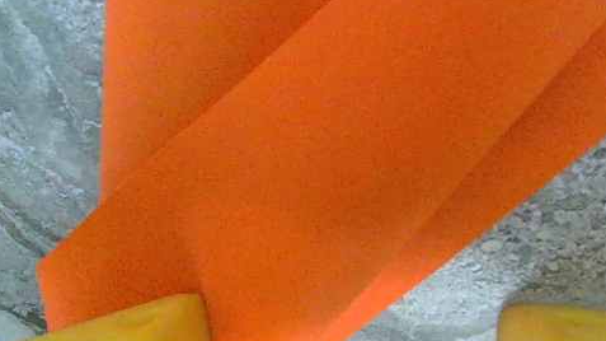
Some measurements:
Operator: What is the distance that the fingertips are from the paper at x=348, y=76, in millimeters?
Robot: 49 millimeters.
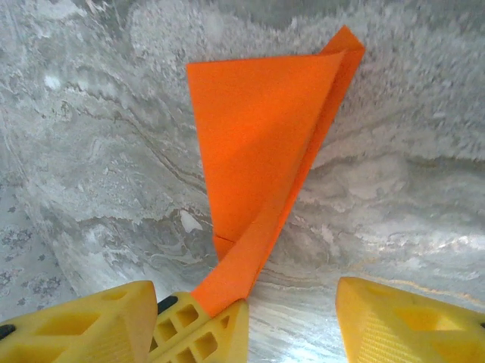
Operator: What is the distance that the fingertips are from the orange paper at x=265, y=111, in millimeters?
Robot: 74 millimeters.
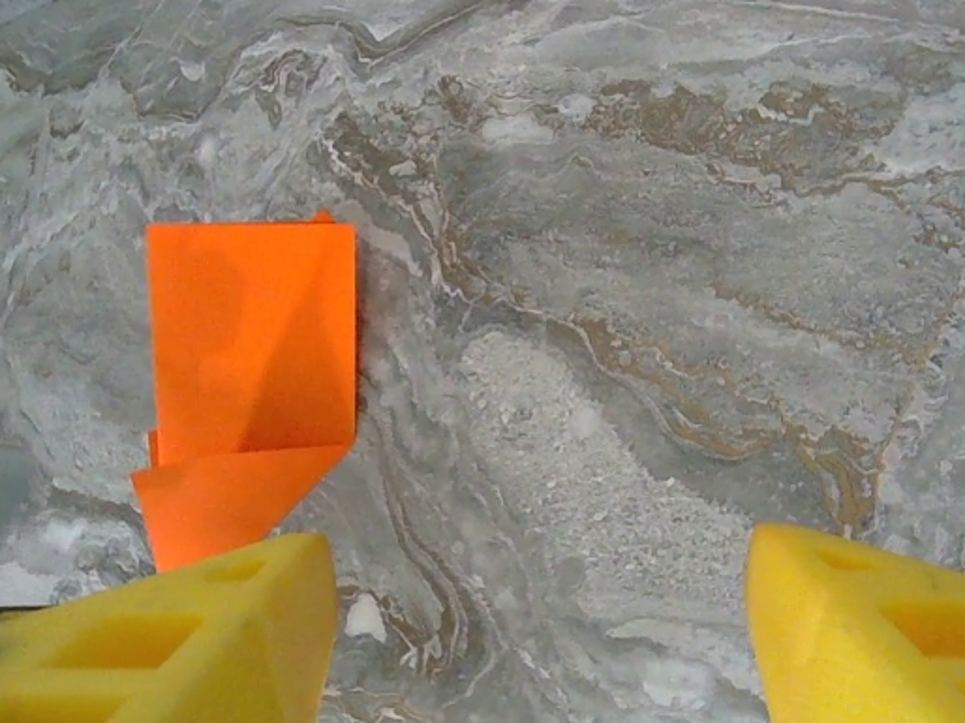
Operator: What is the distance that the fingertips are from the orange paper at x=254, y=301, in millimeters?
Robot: 278 millimeters.
